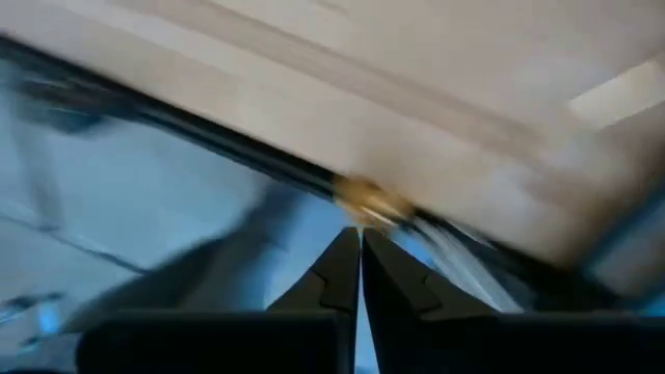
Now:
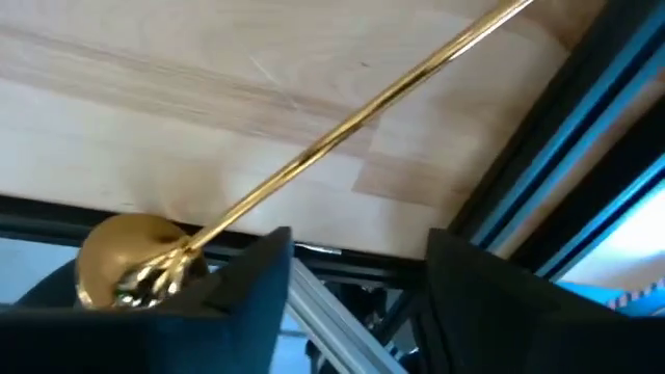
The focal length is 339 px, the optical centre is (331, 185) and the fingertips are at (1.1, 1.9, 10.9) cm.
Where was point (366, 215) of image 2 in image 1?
[519, 209]
